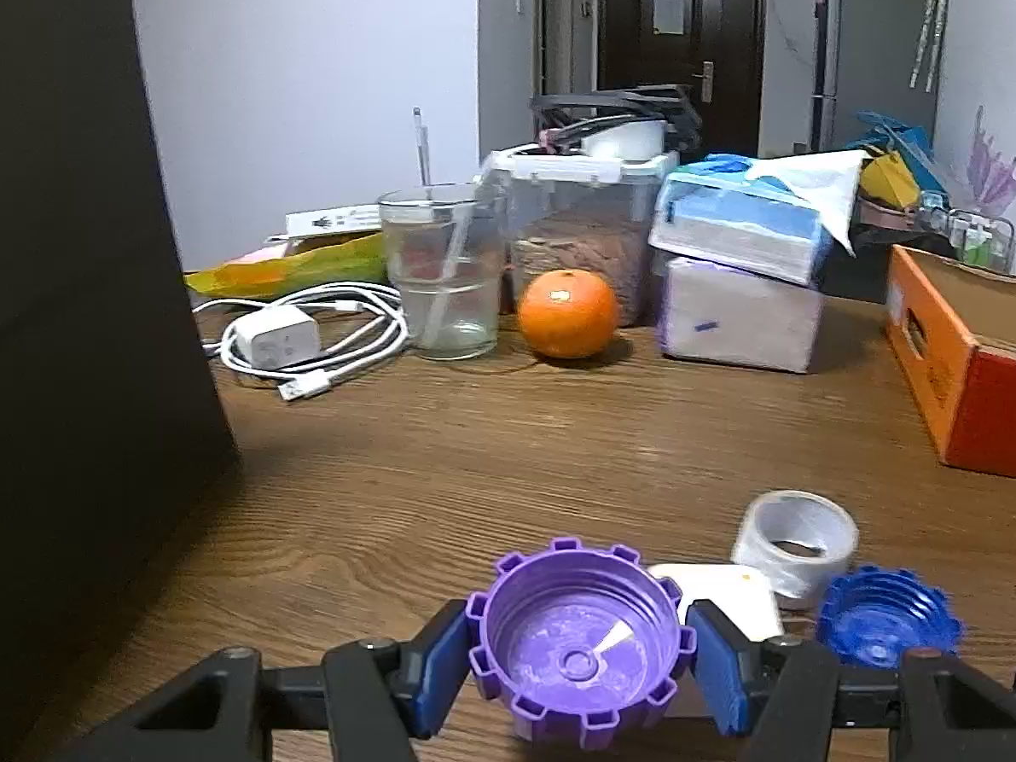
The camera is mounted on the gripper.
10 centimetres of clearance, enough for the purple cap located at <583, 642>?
yes
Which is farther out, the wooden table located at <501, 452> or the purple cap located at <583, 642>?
the wooden table
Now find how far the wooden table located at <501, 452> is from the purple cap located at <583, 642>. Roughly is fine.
~19 centimetres
